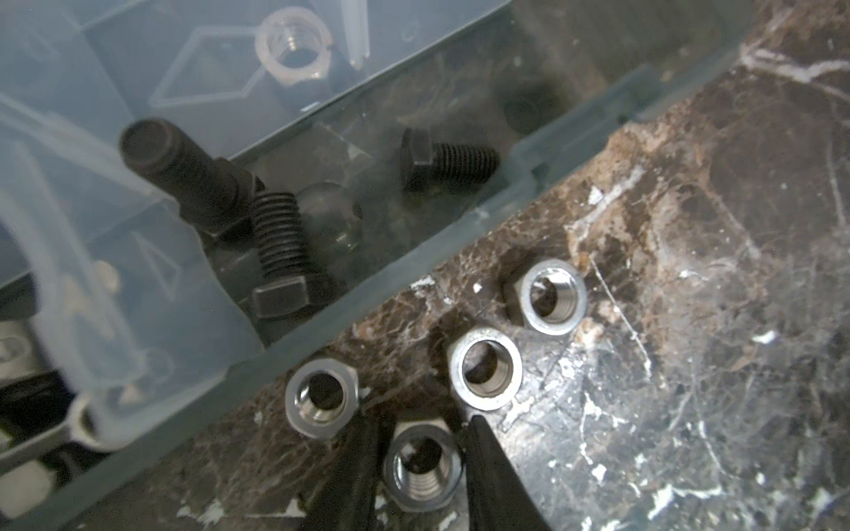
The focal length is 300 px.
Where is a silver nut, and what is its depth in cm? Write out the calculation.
Location: (320, 417)
Edge pixels: (285, 399), (358, 397)
Size in the image = √((358 − 285)² + (399 − 397)²) = 73 px
Actual size ≈ 2.2 cm
Depth = focal length × actual size / size in the image = 300 × 2.2 / 73 = 9.0 cm
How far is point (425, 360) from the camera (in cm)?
10.3
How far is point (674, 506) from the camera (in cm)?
10.8
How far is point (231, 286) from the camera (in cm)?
9.3
